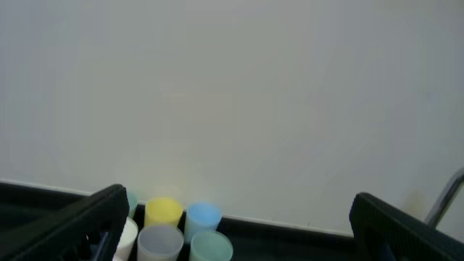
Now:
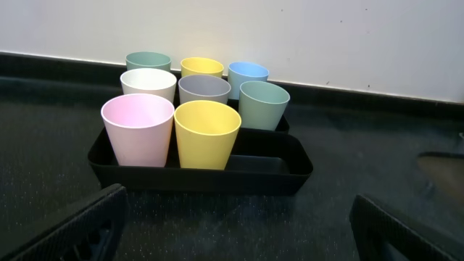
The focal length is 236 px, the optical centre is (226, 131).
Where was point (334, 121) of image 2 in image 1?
[277, 259]
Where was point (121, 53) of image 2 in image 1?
[94, 186]
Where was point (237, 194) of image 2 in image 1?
out of view
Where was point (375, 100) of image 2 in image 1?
[315, 237]
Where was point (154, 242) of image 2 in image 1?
out of view
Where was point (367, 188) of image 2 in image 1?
out of view
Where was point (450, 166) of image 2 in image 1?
out of view
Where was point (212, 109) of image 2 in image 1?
out of view
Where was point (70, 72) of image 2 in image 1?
[41, 197]
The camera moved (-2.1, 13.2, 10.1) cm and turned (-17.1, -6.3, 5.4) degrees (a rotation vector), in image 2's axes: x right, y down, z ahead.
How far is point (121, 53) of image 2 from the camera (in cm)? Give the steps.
Same point in image 1: (94, 186)
Lens distortion: small
Without the rotation = (94, 186) rotated by (17.1, 6.3, -5.4) degrees = (132, 124)
Shift in y = 124 - 53 = 71 px
Pixels from centre = 124 - 131 = -7 px
Depth = (focal length × move down - pixels from centre × move ahead) / shift = (236 × 13.2 - (-7) × 10.1) / 71 = (3115.2 - (-70.7)) / 71 = 3185.9 / 71 = 44.9 cm
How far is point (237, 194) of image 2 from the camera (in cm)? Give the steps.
Same point in image 1: out of view, so can't triangulate
Estimated depth ≈ 28.6 cm
